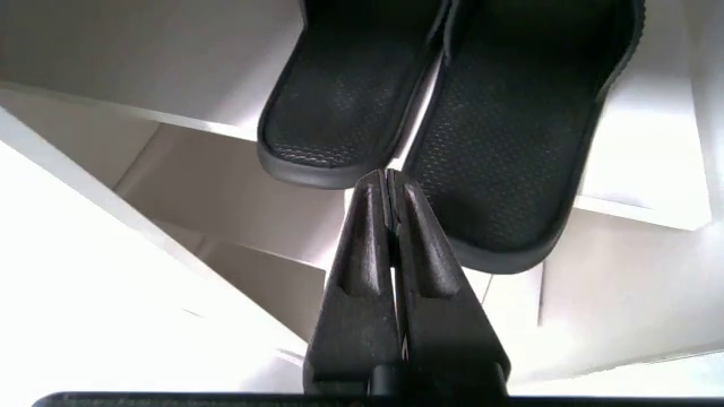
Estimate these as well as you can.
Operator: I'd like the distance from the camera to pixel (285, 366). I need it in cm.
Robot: around 74.4 cm
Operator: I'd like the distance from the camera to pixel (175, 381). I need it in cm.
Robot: around 76.1 cm
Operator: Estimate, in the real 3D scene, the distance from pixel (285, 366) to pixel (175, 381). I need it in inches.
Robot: around 9.2 in
